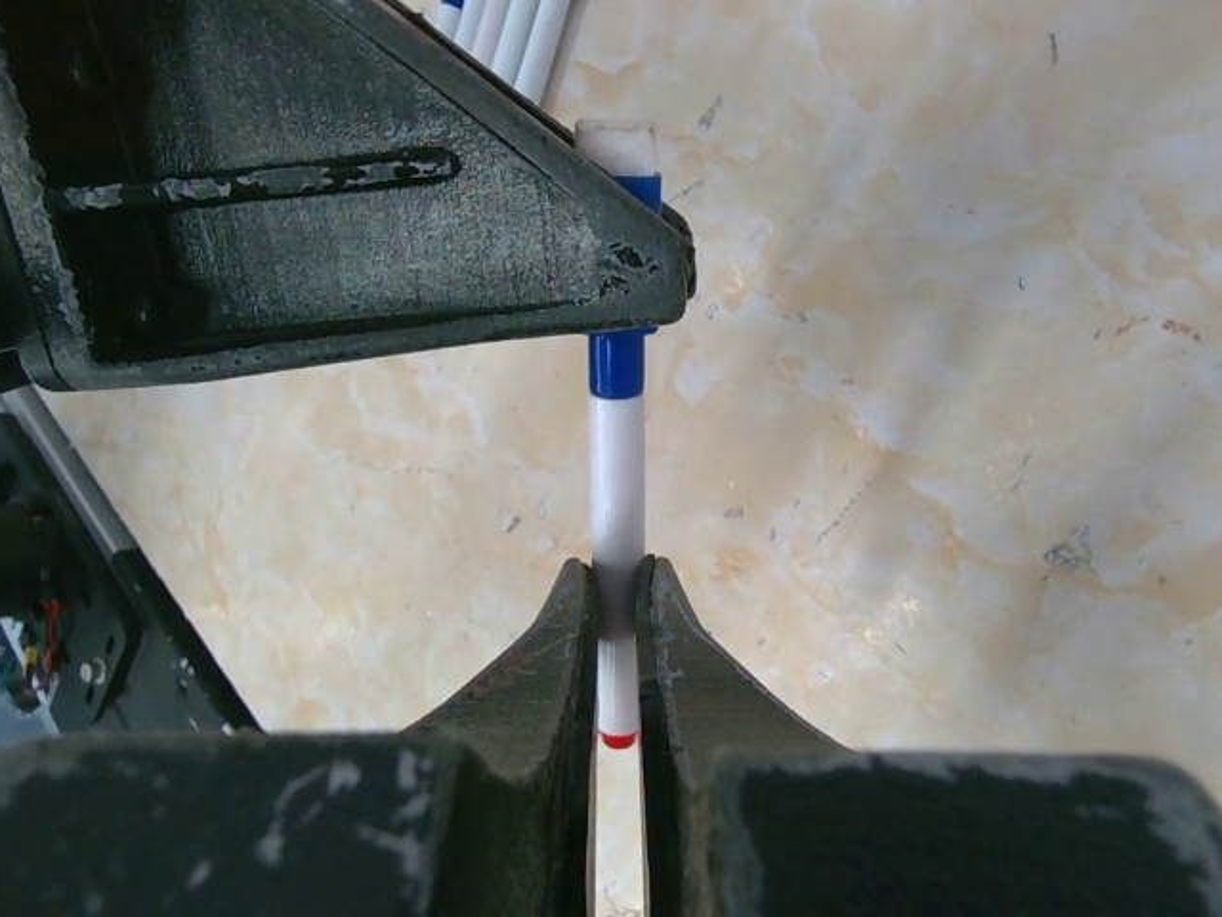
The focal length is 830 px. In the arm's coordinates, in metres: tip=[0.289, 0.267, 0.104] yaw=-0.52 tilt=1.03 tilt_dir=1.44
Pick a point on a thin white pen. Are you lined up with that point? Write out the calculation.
Thin white pen: at (615, 480)
Spot straight below the gripper: (806, 553)
Error right in the picture ≈ 0.008 m (as if seen from straight overhead; perspective puts the point's pixel left of the landing spot)
Error up in the picture ≈ 0.017 m
Picture right, in the arm's axes = (cos(yaw), sin(yaw)) = (cos(-0.52), sin(-0.52)) = (0.868, -0.497)
Picture up, in the arm's axes = (-sin(yaw), cos(yaw)) = (0.497, 0.868)
Move = error right * picture right + error up * picture up = 0.008 * (0.868, -0.497) + 0.017 * (0.497, 0.868) = (0.015, 0.011) m
Goal = tip + move = (0.289, 0.267) + (0.015, 0.011) = (0.304, 0.278) m
Length of the move = sqrt(0.015^2 + 0.011^2) = 0.019 m
Lined up (within 0.02 m)? 0.019 < 0.02, so yes
